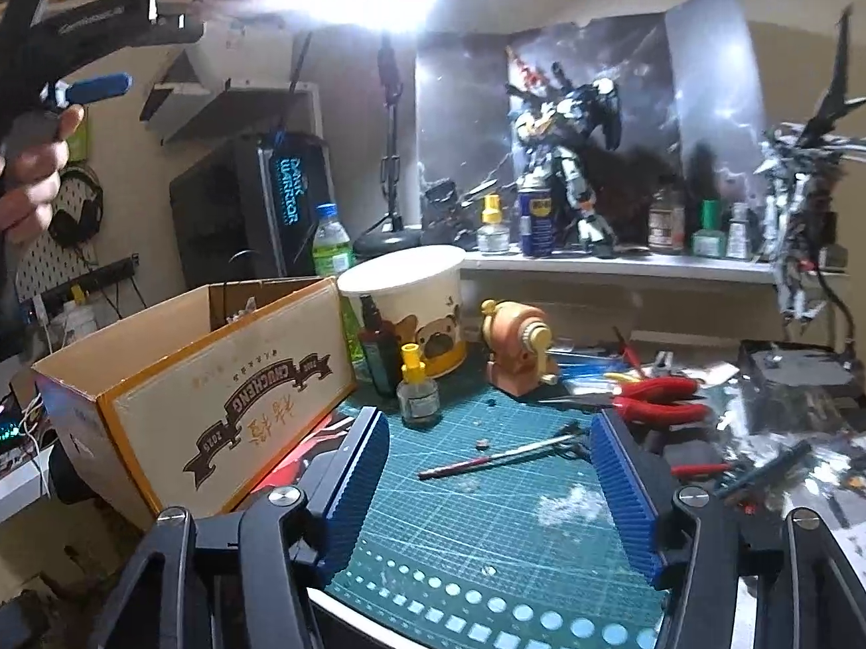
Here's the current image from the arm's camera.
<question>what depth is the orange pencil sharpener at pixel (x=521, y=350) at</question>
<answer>46.5 cm</answer>
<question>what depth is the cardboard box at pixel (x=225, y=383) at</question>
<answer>30.9 cm</answer>
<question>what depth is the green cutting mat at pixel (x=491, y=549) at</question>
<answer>26.7 cm</answer>
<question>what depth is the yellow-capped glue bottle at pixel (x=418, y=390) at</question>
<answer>43.9 cm</answer>
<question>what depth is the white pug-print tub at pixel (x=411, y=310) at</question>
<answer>48.8 cm</answer>
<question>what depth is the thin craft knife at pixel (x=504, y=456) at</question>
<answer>36.7 cm</answer>
